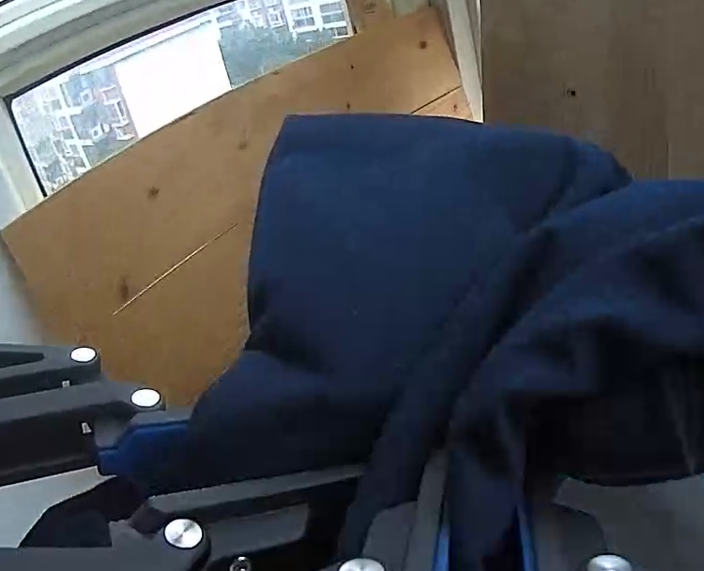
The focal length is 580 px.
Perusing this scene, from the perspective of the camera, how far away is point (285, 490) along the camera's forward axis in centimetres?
11.9

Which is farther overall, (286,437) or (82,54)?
(82,54)

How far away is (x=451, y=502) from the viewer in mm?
96

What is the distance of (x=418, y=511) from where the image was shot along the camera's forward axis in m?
0.093

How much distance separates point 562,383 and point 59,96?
422mm

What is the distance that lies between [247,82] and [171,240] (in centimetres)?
13.9

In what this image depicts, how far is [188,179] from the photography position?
0.424m

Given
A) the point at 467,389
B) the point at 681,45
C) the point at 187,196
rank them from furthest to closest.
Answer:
the point at 187,196
the point at 681,45
the point at 467,389

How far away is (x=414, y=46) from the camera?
545 mm

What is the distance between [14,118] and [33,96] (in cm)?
2.2

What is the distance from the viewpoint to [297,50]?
498mm

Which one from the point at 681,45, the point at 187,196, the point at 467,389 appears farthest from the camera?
the point at 187,196

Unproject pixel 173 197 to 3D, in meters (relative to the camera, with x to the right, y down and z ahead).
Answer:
(-0.136, -0.065, 0.419)

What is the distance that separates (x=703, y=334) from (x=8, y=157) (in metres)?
0.433

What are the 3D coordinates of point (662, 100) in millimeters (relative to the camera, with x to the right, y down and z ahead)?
(209, -132, 346)

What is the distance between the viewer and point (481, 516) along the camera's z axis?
0.093 meters

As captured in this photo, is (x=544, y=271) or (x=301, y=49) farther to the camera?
(x=301, y=49)

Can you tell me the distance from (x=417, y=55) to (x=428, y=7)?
2.14 inches

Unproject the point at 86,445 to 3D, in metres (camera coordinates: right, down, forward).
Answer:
(-0.073, 0.041, 0.140)

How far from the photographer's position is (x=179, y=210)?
0.423 m

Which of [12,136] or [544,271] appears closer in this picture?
[544,271]

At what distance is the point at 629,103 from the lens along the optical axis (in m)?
0.367
